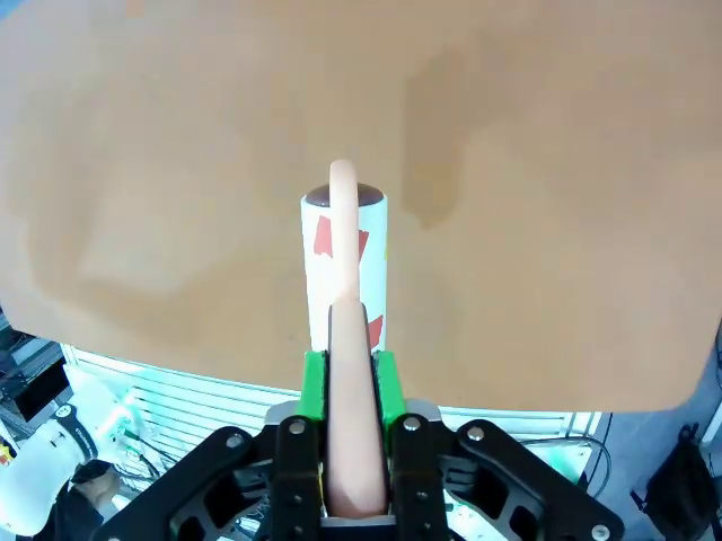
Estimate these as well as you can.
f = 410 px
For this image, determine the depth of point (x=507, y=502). 9.4cm
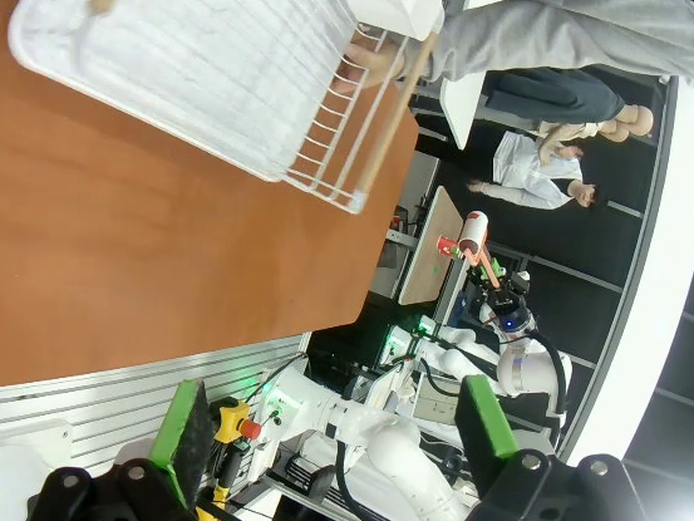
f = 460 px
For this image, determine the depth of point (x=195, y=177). 50.6cm
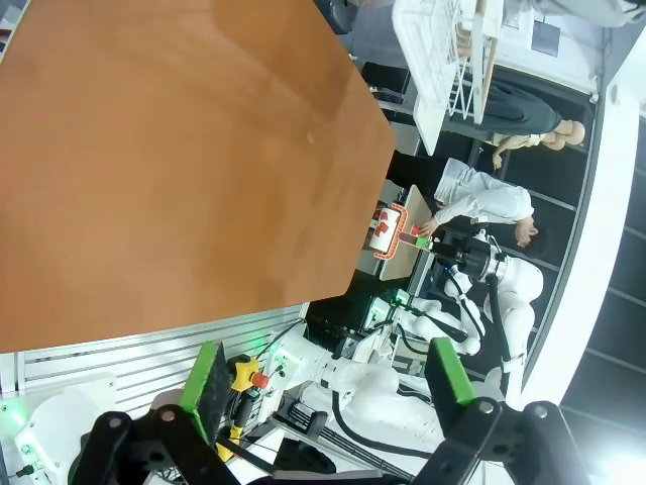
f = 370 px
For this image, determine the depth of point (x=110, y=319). 40.6cm
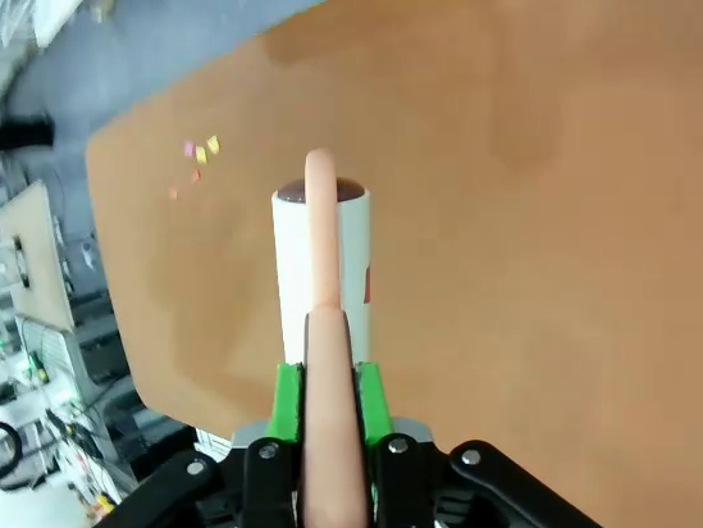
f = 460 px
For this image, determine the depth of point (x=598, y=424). 36.2cm
